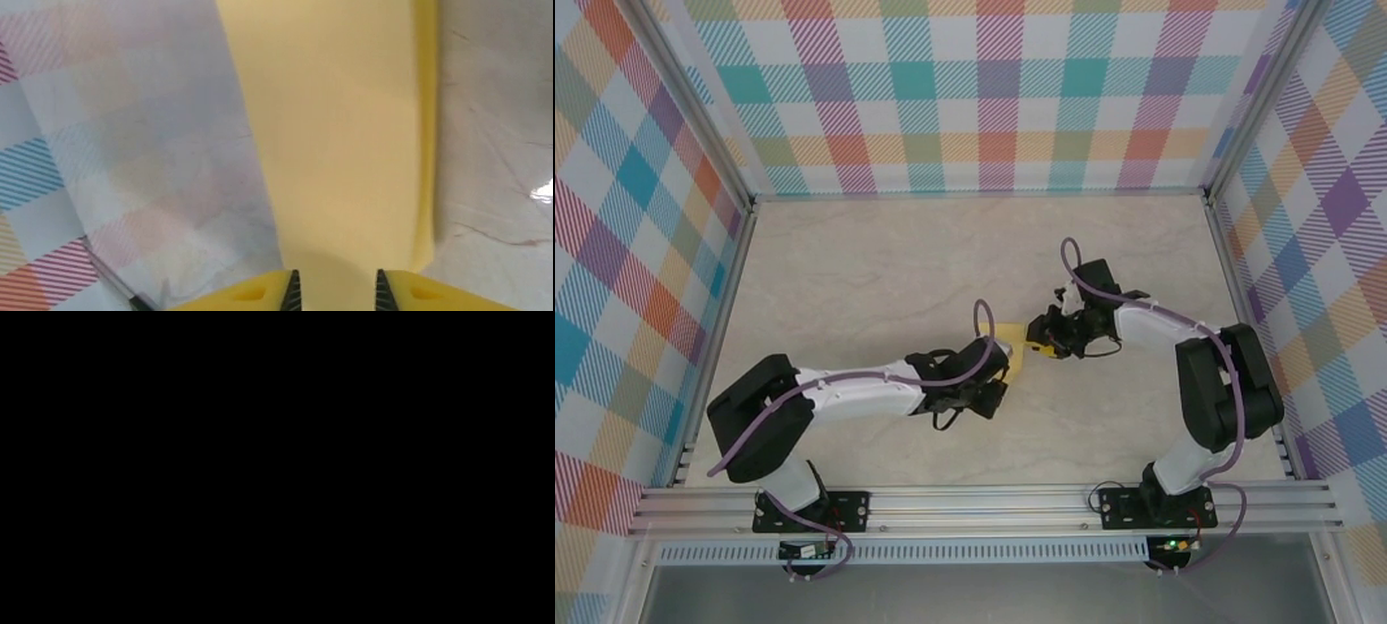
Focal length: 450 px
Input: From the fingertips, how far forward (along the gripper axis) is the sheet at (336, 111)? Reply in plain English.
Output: 7.3 cm along the approach axis.
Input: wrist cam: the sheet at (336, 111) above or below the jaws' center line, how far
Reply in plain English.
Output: About 0.8 cm up.
